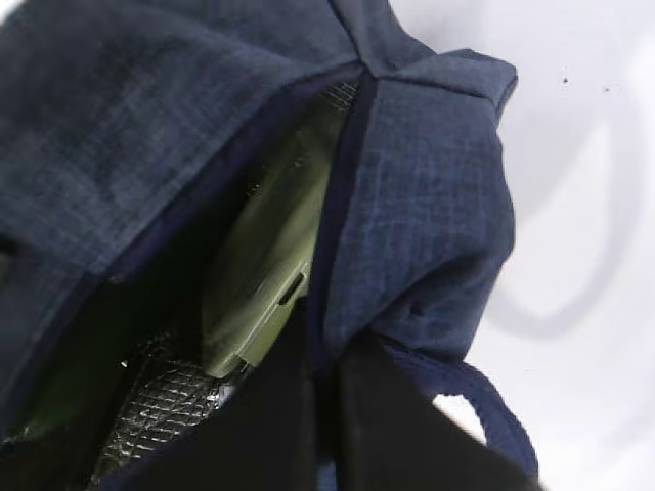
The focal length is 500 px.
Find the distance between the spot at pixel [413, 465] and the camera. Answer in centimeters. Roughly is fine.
6 cm
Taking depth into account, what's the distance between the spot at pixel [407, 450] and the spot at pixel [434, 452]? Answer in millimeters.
3 mm
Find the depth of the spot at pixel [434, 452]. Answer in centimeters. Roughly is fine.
6 cm
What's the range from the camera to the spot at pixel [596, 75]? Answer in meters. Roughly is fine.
0.29 m
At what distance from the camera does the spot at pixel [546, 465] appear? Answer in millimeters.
318 mm
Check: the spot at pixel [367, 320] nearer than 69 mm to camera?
no
